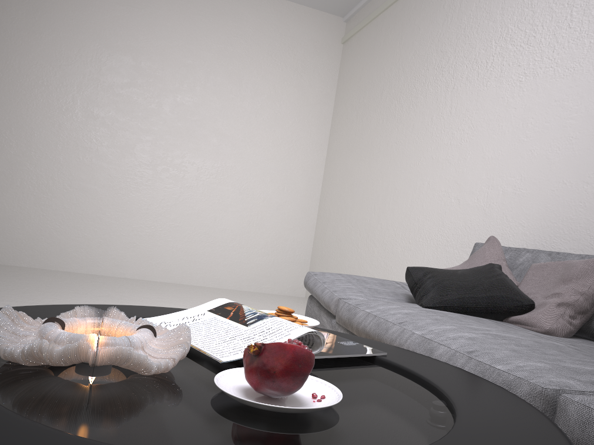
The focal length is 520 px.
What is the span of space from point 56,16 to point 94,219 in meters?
1.97

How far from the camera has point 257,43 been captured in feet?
18.5

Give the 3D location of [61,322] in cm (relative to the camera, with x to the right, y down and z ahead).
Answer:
(-32, 14, 72)

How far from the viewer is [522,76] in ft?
9.59

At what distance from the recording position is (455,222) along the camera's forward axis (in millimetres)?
3326

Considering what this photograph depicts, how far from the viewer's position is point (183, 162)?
5425mm

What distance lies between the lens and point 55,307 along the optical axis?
3.30ft

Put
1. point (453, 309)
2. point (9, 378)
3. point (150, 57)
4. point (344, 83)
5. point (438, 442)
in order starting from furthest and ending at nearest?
point (344, 83) → point (150, 57) → point (453, 309) → point (9, 378) → point (438, 442)

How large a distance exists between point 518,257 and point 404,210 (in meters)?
1.72

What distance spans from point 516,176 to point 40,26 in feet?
14.8

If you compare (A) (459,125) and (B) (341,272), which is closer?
(A) (459,125)

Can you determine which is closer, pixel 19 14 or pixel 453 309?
pixel 453 309

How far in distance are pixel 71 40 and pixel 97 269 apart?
2.23m

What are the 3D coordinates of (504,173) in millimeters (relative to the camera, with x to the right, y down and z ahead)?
(1191, -282, 2944)

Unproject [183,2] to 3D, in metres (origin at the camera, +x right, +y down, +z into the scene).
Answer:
(-1.17, -2.26, 5.40)

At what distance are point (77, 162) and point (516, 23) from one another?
13.3 ft

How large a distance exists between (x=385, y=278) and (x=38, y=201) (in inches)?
132

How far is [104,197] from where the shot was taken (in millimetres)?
5205

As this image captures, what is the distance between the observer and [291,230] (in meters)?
5.78

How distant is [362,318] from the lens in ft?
5.85

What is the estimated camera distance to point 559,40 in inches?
106

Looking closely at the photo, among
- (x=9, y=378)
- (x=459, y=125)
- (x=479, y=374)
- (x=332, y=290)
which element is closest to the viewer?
(x=9, y=378)

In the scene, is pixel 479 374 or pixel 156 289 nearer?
pixel 479 374
